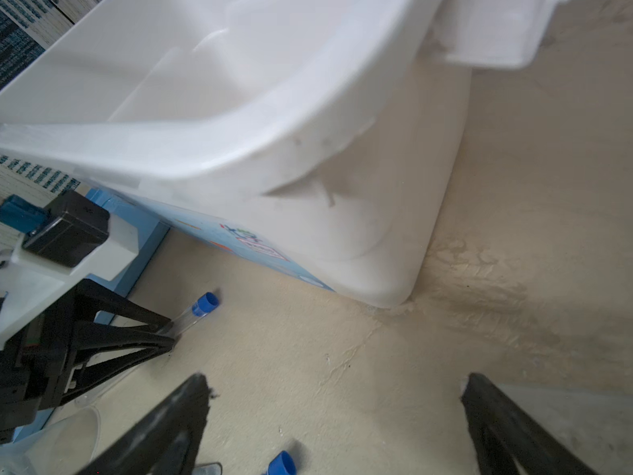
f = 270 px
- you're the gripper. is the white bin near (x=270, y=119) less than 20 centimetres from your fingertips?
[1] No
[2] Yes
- [2]
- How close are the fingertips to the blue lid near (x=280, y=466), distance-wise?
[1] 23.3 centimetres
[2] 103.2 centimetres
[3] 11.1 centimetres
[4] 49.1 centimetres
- [3]
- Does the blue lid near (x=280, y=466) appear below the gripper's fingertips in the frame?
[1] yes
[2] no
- [1]
